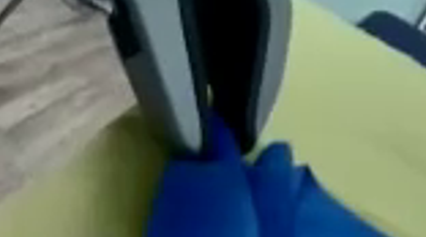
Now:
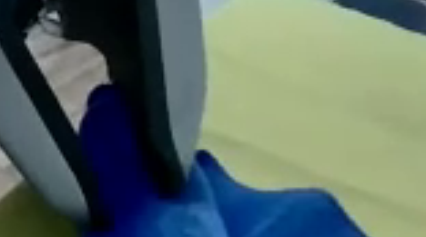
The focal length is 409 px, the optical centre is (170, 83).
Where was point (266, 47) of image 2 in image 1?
[294, 61]
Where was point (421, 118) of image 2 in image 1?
out of view
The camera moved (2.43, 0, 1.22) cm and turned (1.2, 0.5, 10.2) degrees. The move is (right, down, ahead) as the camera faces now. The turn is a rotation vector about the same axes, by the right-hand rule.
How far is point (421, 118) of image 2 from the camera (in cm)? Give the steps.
Same point in image 1: out of view, so can't triangulate
Depth by eye ≈ 32.9 cm
